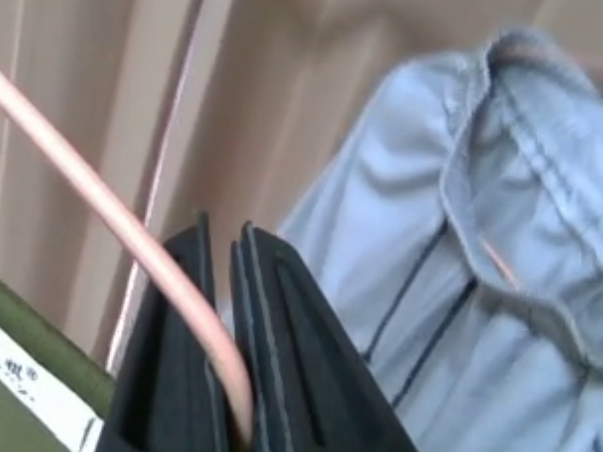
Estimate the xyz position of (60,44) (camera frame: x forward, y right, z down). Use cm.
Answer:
(78.6, -29.9, -22.7)

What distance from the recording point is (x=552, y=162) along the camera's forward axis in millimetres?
447

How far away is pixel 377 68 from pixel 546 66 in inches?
7.67

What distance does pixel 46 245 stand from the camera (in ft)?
3.243

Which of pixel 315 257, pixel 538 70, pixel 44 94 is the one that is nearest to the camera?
pixel 538 70

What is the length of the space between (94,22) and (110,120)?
0.118 meters

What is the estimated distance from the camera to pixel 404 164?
0.545 meters

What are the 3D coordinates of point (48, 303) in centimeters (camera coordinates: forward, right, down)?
(106.8, -43.8, 13.5)

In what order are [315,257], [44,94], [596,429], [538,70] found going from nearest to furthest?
[596,429] → [538,70] → [315,257] → [44,94]

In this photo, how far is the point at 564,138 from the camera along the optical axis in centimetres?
44.6

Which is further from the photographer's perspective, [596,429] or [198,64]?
[198,64]

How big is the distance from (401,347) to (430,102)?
0.610 ft

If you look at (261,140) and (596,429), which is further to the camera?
(261,140)

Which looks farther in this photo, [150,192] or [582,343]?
[150,192]

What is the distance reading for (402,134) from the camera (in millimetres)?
546

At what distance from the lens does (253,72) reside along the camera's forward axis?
722 mm

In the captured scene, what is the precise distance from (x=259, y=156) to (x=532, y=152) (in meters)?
0.387

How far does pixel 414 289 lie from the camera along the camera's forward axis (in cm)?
49.3

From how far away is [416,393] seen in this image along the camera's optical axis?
0.492 meters

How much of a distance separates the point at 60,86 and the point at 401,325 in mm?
563

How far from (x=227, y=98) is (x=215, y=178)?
0.112 metres

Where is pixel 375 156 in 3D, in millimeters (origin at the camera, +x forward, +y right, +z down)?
(572, 59, -57)

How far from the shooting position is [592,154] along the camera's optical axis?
43.1 cm
